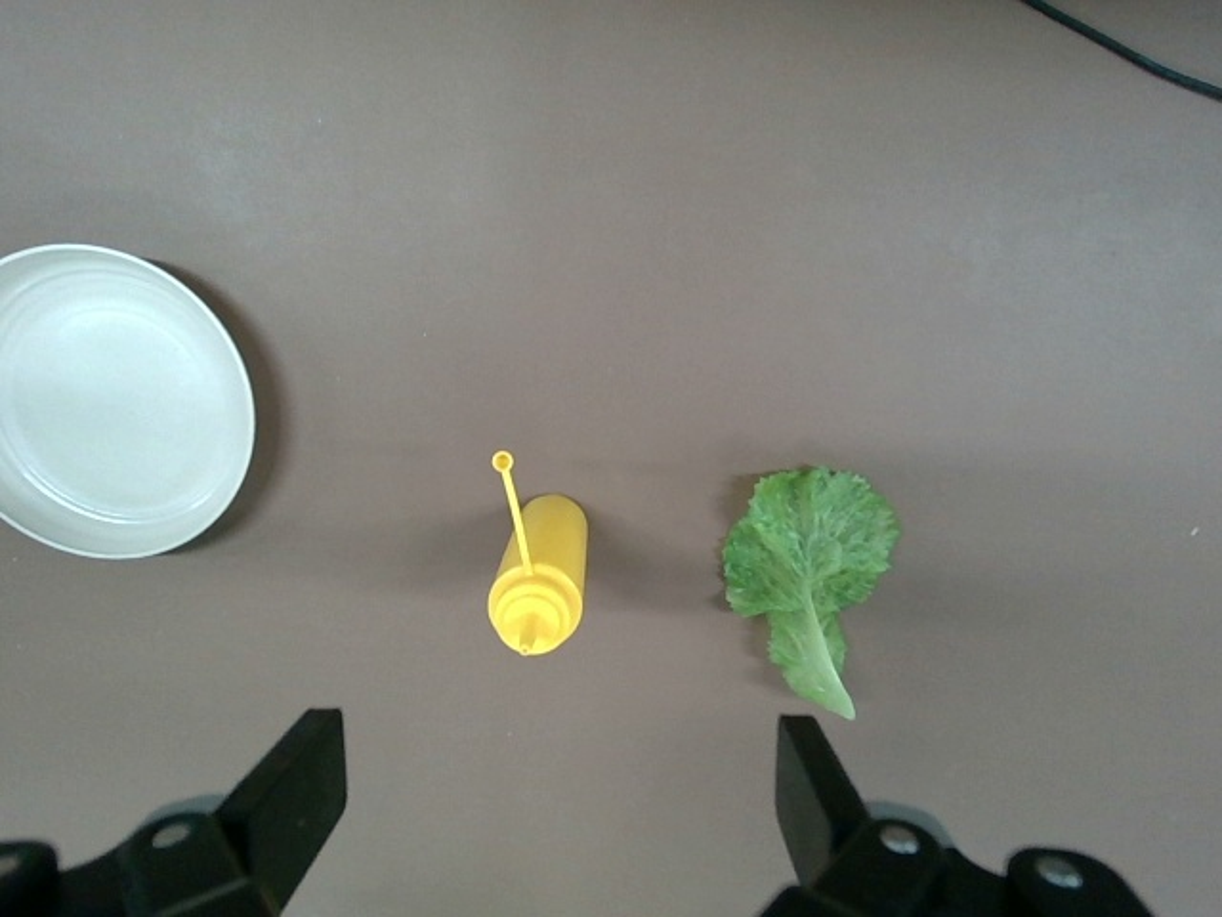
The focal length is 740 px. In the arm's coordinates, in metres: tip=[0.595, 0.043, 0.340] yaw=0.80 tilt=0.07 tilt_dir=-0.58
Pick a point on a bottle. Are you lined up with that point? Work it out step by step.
Bottle: pixel (539, 593)
Where the gripper would land: (588, 459)
Offset right in the picture ~ -0.023 m
Offset up in the picture ~ -0.040 m
Picture right, in the arm's axes = (cos(yaw), sin(yaw)) = (cos(0.80), sin(0.80)) = (0.697, 0.717)
Picture up, in the arm's axes = (-sin(yaw), cos(yaw)) = (-0.717, 0.697)
Move = offset right * picture right + offset up * picture up = -0.023 * (0.697, 0.717) + (-0.040) * (-0.717, 0.697) = (0.013, -0.044) m
Goal = tip + move = (0.595, 0.043) + (0.013, -0.044) = (0.608, -0.001) m
Length of the move = sqrt(0.013**2 + (-0.044)**2) = 0.046 m
Lined up (within 0.02 m)? 0.046 >= 0.02, so no
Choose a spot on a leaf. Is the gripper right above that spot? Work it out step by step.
Leaf: pixel (810, 554)
Where the gripper would land: (588, 459)
Offset right in the picture ~ 0.148 m
Offset up in the picture ~ -0.064 m
Picture right, in the arm's axes = (cos(yaw), sin(yaw)) = (cos(0.80), sin(0.80)) = (0.697, 0.717)
Picture up, in the arm's axes = (-sin(yaw), cos(yaw)) = (-0.717, 0.697)
Move = offset right * picture right + offset up * picture up = 0.148 * (0.697, 0.717) + (-0.064) * (-0.717, 0.697) = (0.149, 0.062) m
Goal = tip + move = (0.595, 0.043) + (0.149, 0.062) = (0.744, 0.105) m
Length of the move = sqrt(0.149**2 + 0.062**2) = 0.161 m
Lined up (within 0.02 m)? 0.161 >= 0.02, so no
